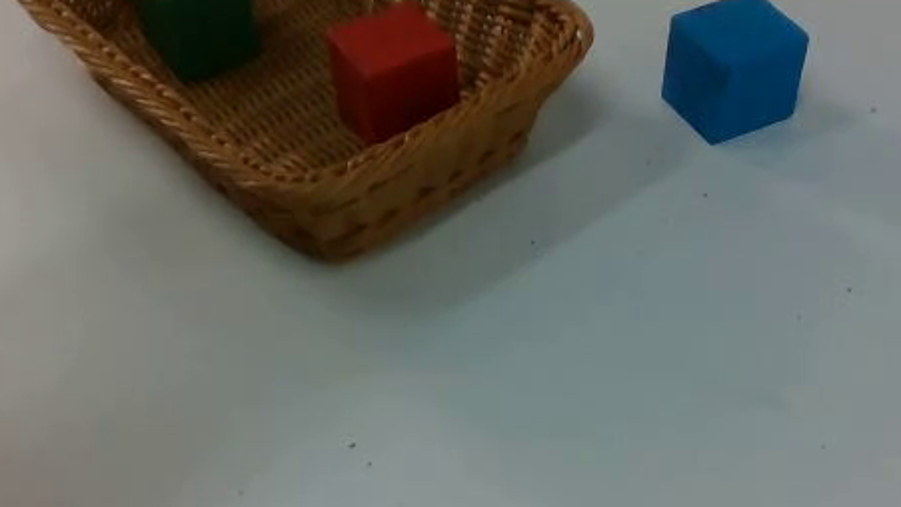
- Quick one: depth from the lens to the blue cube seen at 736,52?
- 59cm
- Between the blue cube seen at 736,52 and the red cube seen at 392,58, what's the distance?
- 17cm
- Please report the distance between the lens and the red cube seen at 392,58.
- 58cm
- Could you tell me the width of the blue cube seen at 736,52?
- 8cm
